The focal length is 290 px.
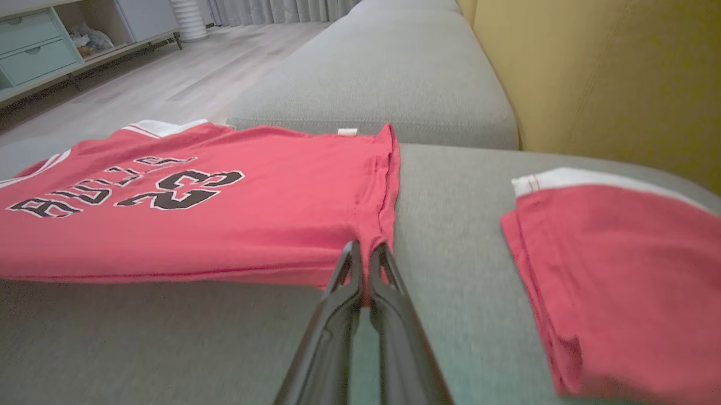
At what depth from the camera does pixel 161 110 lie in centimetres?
152.3

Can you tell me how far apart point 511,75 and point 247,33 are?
312.0 centimetres

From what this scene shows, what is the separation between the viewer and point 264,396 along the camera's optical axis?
5.42 inches

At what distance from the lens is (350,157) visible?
0.284 meters

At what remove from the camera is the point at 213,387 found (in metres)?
0.142

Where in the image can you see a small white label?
(347, 132)

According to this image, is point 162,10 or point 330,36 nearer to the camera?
point 330,36

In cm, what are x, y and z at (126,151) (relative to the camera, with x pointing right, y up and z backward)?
(-26.4, 5.8, -32.4)

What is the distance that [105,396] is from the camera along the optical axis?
0.140 meters

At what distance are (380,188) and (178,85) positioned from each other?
210.6 cm

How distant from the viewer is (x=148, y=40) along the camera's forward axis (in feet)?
7.492

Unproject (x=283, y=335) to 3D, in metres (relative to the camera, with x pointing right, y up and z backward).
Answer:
(-0.045, -0.078, -0.161)

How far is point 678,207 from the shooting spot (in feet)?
0.560

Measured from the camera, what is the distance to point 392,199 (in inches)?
9.24

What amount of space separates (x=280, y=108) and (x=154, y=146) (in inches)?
9.41

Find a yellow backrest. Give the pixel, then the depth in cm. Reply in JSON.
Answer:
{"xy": [618, 70], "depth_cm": 34.3}

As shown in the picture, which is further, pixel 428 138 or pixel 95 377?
pixel 428 138

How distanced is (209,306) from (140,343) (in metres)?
0.042

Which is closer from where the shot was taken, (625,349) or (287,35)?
(625,349)
